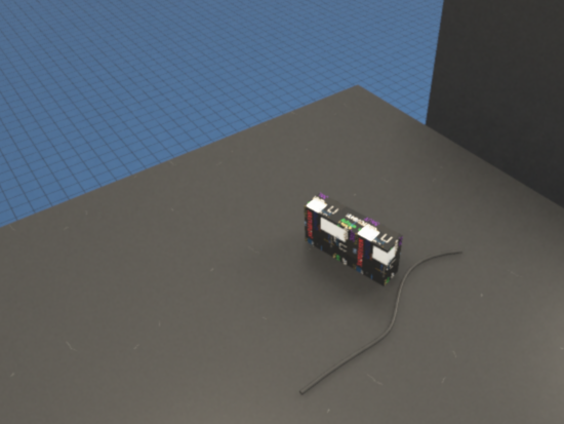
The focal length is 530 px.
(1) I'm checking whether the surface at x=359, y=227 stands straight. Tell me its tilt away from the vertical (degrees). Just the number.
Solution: 89
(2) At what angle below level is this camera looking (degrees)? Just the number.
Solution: 42
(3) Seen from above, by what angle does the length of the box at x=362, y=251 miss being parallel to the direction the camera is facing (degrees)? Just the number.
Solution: 46
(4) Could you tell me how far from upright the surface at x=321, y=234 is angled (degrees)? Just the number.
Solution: 0
